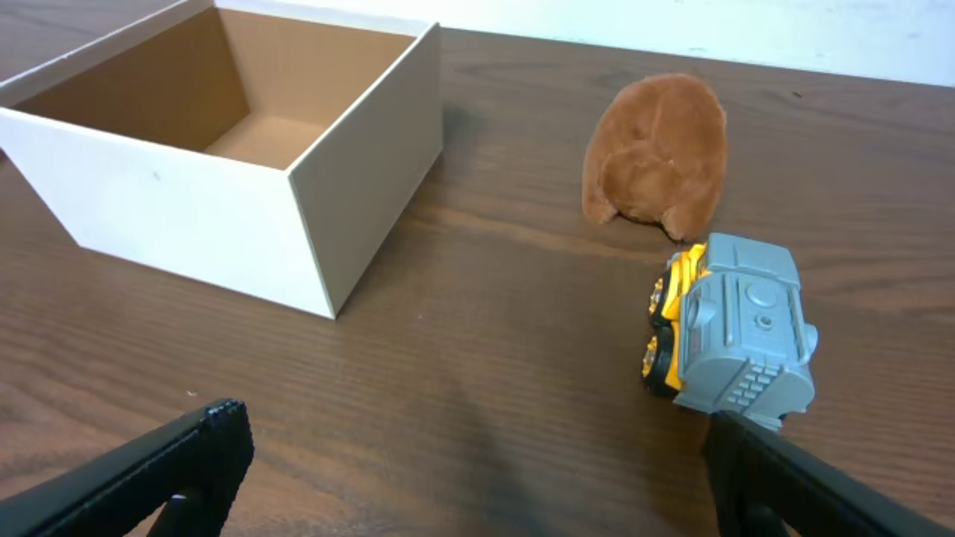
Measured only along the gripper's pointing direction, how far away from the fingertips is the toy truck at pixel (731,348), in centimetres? 8.9 cm
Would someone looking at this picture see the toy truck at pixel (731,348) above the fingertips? Yes
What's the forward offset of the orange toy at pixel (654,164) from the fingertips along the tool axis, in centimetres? 22.9 cm
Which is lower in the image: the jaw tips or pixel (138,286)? The jaw tips
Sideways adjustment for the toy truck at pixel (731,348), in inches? Right 4.0 in
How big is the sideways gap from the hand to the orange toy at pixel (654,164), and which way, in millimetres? Right 111 mm
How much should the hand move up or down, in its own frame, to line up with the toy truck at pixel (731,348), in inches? Down 1.5 in
